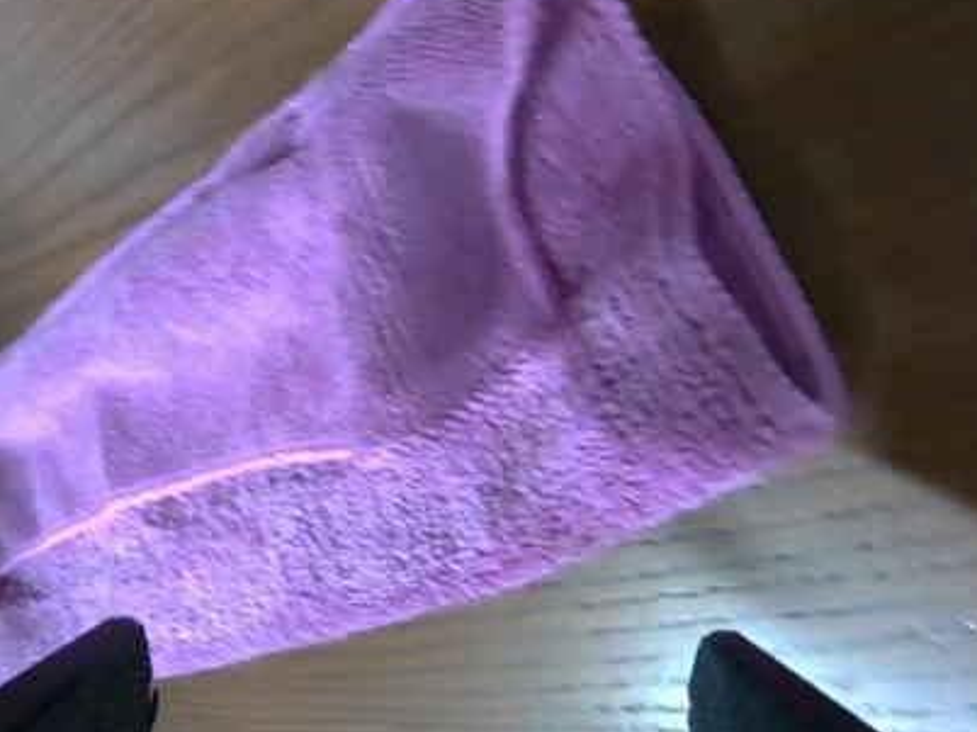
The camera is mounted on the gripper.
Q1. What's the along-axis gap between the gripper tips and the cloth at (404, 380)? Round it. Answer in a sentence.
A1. For the fingertips to be even with the cloth at (404, 380), the arm must advance 6 centimeters.

